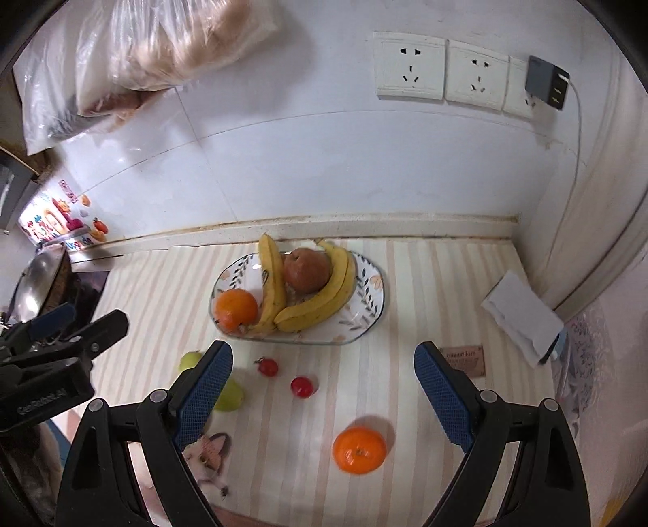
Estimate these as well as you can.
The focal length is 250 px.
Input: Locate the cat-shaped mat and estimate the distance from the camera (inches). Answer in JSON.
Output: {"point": null, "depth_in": null}
Input: Give the pixel coordinates of any tomatoes. Answer in JSON.
Output: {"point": [301, 386]}
Input: Report the depth value at the spot at <410, 297>. I need it in inches. Answer in JSON.
Output: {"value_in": 14.6}
Input: Find the loose orange and give the pixel. Answer in JSON.
Output: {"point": [359, 450]}
Input: distance the spot at <211, 165> and the spot at <532, 213>
I need it in inches. Answer in JSON.
Output: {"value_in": 23.4}
Input: Locate the floral plate with one point. Answer in JSON.
Output: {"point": [368, 320]}
